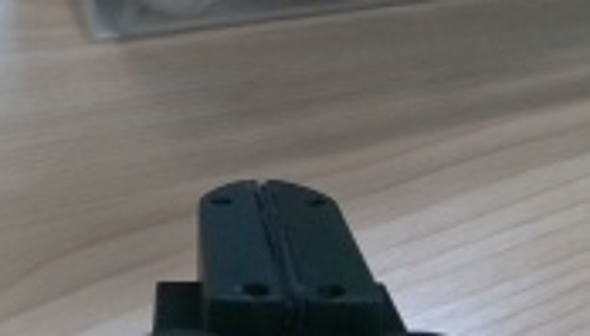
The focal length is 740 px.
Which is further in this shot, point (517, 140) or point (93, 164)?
point (517, 140)

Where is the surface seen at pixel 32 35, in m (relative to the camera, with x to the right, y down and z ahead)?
(-0.087, -0.043, 0.241)

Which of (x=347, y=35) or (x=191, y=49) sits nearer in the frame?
(x=191, y=49)

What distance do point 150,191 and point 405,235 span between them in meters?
0.076

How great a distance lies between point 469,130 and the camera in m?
0.264

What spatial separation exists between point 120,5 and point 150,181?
6.3 cm

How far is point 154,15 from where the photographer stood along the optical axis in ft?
0.796

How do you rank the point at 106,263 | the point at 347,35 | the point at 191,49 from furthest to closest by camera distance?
the point at 347,35 → the point at 191,49 → the point at 106,263

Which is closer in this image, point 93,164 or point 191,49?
point 93,164

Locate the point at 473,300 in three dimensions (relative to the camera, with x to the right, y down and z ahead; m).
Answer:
(0.050, 0.038, 0.212)

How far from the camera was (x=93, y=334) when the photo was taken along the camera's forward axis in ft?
0.568

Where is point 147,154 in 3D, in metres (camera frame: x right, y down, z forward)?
(-0.044, -0.004, 0.218)

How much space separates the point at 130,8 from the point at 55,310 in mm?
104

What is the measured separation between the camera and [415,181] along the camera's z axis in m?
0.239

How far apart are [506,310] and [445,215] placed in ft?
0.115

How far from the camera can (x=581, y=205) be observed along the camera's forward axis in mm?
252

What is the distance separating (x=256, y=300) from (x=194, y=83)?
0.546ft

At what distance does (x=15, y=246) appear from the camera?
0.185m

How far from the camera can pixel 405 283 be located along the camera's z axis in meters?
0.210

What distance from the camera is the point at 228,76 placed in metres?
0.251

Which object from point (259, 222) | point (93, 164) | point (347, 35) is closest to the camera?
point (259, 222)

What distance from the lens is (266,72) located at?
0.844 feet
